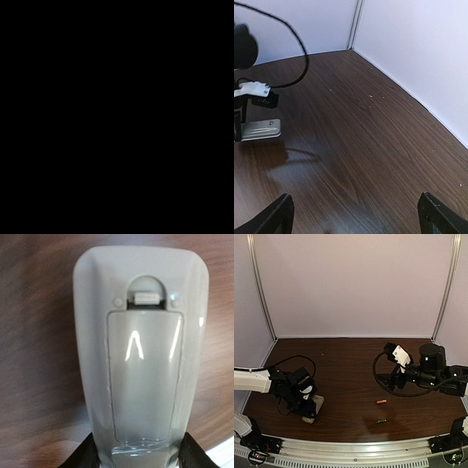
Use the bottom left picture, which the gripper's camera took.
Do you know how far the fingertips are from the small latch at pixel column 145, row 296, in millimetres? The small latch at pixel column 145, row 296 is located 84 mm from the end effector's fingertips.
